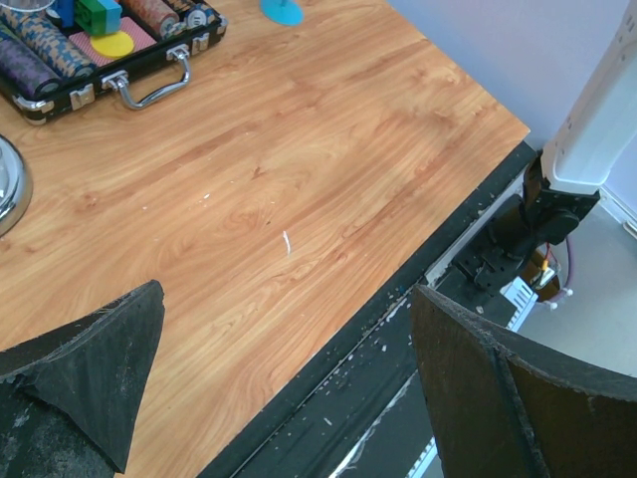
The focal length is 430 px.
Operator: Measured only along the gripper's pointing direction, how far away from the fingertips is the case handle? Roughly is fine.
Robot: around 15 in
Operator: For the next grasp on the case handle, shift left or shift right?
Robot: left
